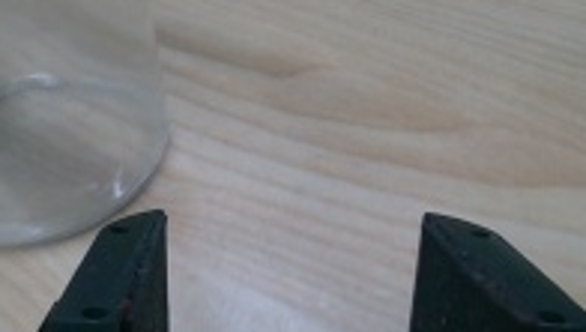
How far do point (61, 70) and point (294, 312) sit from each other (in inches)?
2.93

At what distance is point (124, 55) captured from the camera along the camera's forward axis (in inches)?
6.02

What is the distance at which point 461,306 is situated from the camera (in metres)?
0.090

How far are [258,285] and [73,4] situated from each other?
74 millimetres

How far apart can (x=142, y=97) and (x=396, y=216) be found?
7.2 centimetres

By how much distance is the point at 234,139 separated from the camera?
0.191m

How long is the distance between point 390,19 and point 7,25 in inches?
5.59

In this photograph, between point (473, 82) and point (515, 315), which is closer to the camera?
point (515, 315)

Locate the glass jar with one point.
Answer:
(1,109)

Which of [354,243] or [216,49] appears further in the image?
[216,49]

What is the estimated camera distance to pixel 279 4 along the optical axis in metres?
0.242

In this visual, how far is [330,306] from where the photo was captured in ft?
0.489

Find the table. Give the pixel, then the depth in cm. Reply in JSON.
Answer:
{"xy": [530, 49], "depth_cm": 22.1}

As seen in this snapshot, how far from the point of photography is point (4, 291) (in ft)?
0.496

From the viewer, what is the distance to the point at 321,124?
0.195 meters

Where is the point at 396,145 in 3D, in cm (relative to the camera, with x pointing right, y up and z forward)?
(2.9, 0.5, 18.9)

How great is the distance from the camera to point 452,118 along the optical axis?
0.197 m

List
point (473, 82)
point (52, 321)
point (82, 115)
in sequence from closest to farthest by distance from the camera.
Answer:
1. point (52, 321)
2. point (82, 115)
3. point (473, 82)

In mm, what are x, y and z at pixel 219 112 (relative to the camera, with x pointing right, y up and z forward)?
(-22, 16, 199)
